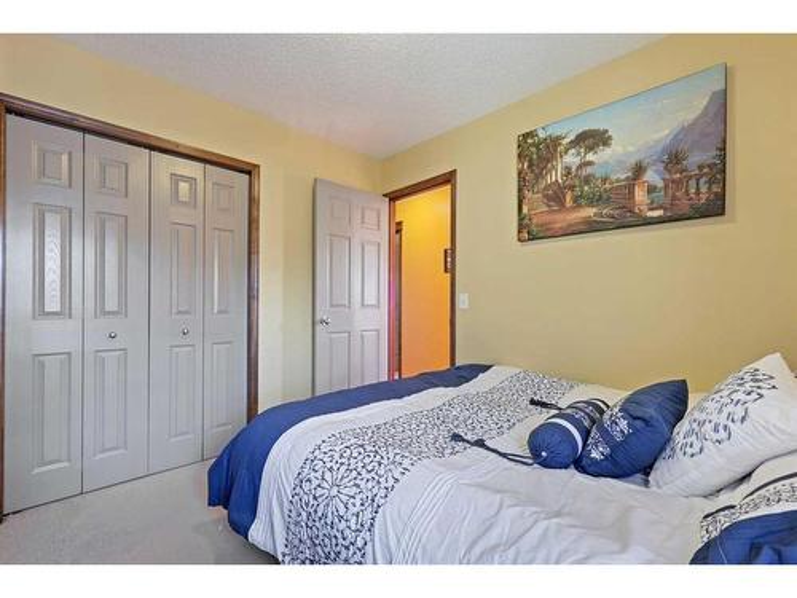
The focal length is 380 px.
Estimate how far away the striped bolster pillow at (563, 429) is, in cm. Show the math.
Endpoints: (530, 404), (608, 404)
True size ≈ 22.7 cm
Apparent size = 608 − 530 = 78 px
Depth = focal length × true size ÷ apparent size = 380 × 22.7 ÷ 78 = 110.6 cm
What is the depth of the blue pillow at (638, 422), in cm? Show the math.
Endpoints: (671, 379), (613, 478)
True size ≈ 31.8 cm
Apparent size = √((671 − 613)² + (478 − 379)²) = 115 px
Depth = focal length × true size ÷ apparent size = 380 × 31.8 ÷ 115 = 105.1 cm
